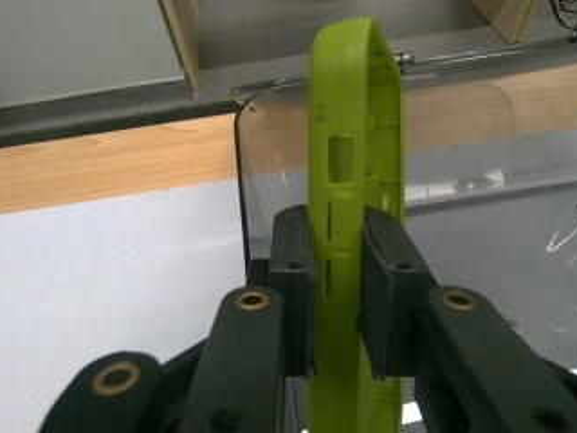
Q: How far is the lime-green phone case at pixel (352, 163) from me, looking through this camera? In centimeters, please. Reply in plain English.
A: 9.0 centimeters.
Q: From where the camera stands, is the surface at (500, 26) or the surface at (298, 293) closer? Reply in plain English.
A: That would be the surface at (298, 293).
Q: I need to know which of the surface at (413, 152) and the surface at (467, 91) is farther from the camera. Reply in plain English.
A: The surface at (413, 152), by depth.
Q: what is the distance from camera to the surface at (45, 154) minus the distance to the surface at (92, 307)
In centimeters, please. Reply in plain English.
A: My estimate is 11.3 centimeters.
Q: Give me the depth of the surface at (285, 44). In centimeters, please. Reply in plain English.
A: That's 155.0 centimeters.
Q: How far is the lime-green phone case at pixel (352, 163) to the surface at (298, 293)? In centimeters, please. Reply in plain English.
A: About 3.3 centimeters, straight-line.
